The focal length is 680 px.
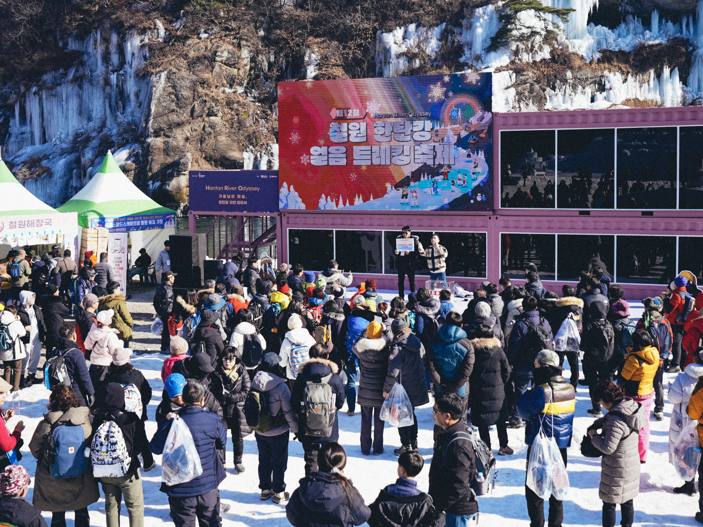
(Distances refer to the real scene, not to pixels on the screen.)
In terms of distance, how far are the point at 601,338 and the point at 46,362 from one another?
20.1 ft

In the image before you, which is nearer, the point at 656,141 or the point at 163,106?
the point at 656,141

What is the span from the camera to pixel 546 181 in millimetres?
16693

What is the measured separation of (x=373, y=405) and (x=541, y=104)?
3749cm

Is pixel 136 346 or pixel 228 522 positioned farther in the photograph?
pixel 136 346

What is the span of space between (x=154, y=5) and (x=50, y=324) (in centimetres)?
4182

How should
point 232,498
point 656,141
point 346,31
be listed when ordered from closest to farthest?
point 232,498, point 656,141, point 346,31

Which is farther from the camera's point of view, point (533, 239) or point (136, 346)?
point (533, 239)

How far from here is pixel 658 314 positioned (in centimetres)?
817

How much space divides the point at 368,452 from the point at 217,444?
8.30 feet

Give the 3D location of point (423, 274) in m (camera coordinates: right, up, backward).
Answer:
(1.90, -0.30, -17.85)

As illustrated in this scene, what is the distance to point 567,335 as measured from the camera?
8.34 meters

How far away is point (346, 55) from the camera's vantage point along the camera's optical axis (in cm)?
4785

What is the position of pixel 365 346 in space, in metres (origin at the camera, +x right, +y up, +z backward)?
(0.14, -0.84, -6.81)

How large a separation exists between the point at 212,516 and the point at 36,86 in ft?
155

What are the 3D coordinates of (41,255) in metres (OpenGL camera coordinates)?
(-8.94, 0.24, -19.34)

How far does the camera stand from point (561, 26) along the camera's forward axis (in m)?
44.6

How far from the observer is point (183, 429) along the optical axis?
192 inches

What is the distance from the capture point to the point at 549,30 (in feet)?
143

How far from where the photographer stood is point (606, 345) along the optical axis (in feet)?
25.7

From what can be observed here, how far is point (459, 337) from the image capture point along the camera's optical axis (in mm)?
6624

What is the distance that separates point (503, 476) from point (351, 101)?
1278cm

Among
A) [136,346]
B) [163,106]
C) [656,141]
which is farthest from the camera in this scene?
[163,106]
